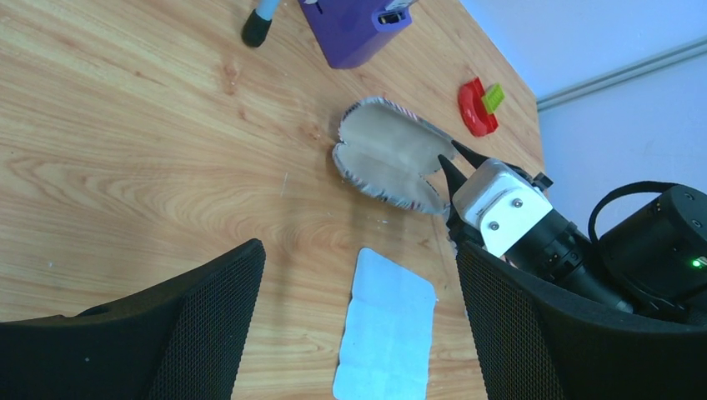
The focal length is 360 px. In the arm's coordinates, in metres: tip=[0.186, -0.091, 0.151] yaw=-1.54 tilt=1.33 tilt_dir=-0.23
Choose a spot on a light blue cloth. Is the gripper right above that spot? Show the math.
Light blue cloth: pixel (386, 342)
Where the gripper would land: (206, 278)
Offset right in the image: about 0.190 m
Offset up in the image: about -0.041 m
Image right, in the arm's axes = (cos(yaw), sin(yaw)) = (cos(-1.54), sin(-1.54)) = (0.031, -1.000)
Image up, in the arm's axes = (-sin(yaw), cos(yaw)) = (1.000, 0.031)
Move = offset right * image right + offset up * image up = 0.190 * (0.031, -1.000) + (-0.041) * (1.000, 0.031) = (-0.035, -0.191) m
Target = tip + move = (0.186, -0.091) + (-0.035, -0.191) = (0.151, -0.282) m
Length of the move = sqrt((-0.035)^2 + (-0.191)^2) = 0.194 m
Lined up (within 0.02 m)? 0.194 >= 0.02, so no
